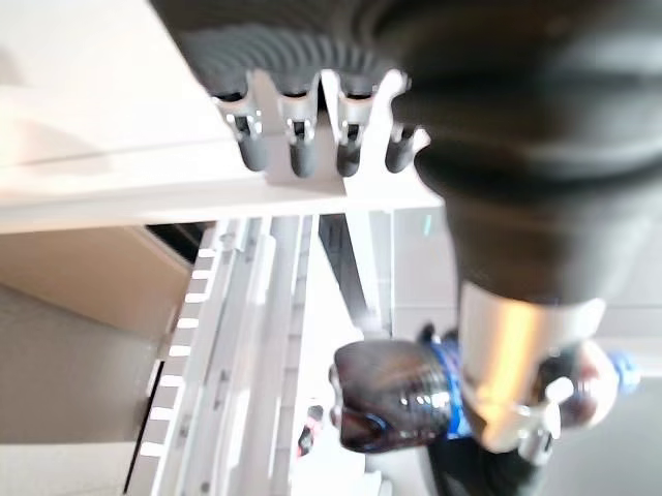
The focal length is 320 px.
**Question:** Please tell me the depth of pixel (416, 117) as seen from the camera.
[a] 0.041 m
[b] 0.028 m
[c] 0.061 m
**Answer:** c

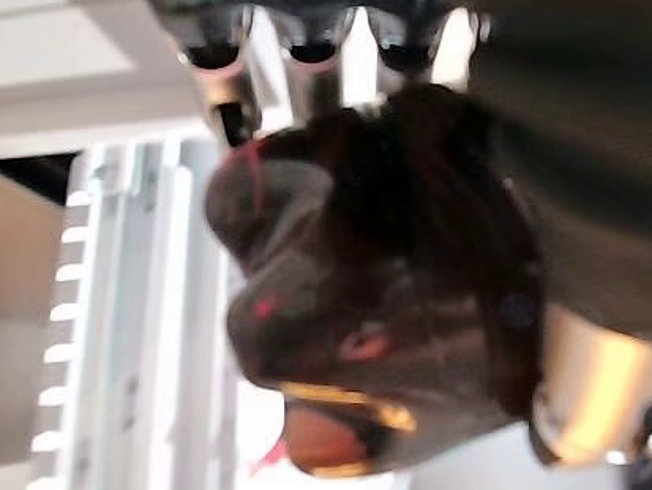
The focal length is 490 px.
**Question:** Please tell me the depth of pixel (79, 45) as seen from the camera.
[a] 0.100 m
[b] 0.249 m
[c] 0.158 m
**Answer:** b

